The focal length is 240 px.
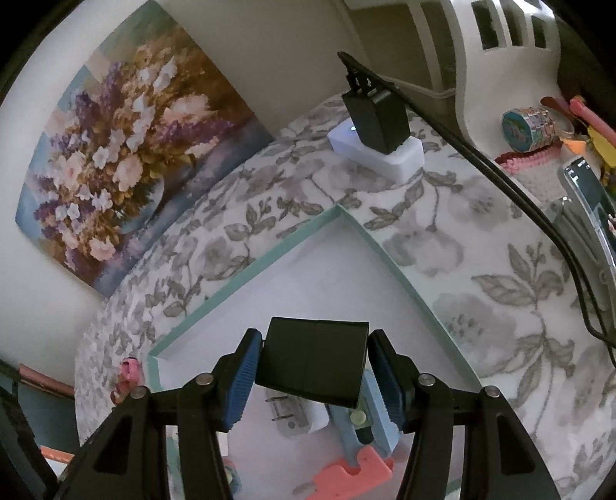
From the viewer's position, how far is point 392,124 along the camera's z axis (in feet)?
0.575

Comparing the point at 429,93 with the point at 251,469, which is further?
the point at 429,93

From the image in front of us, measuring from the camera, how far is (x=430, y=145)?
0.730 ft

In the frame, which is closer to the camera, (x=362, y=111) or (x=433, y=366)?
(x=433, y=366)

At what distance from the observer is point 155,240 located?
424 mm

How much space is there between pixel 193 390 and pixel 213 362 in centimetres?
17.9

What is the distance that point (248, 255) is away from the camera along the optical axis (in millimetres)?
267

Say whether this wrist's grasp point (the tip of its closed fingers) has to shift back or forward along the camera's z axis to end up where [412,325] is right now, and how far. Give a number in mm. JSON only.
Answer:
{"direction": "forward", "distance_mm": 28}

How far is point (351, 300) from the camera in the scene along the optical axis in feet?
0.613

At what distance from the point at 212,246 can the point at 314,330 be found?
251 millimetres

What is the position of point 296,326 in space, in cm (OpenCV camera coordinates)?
(-0.8, 2.7, 11.1)

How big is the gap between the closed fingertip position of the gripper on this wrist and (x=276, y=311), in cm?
9.2

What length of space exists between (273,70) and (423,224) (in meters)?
0.398

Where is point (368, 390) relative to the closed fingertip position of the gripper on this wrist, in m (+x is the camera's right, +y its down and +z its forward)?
(0.035, 0.041, 0.008)

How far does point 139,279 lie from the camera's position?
39.5 centimetres

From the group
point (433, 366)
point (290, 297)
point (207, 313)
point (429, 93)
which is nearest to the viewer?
point (433, 366)

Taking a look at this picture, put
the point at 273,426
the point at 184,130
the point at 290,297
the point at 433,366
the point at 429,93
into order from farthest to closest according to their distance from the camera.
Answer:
1. the point at 184,130
2. the point at 429,93
3. the point at 290,297
4. the point at 273,426
5. the point at 433,366

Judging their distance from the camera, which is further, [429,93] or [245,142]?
[245,142]

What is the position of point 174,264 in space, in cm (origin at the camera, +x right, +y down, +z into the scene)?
(-22.4, -1.0, 34.1)

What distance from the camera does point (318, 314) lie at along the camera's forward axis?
19.5 centimetres

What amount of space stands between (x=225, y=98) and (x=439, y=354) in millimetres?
435

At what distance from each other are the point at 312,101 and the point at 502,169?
0.376 m

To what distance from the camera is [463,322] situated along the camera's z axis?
5.61 inches

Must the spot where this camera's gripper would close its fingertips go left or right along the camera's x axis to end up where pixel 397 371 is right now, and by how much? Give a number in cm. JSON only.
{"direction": "right", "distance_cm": 3.0}

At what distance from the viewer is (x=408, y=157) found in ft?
0.651

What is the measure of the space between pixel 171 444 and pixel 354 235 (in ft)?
0.966

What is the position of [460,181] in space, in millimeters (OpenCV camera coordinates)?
(147, -89, 189)
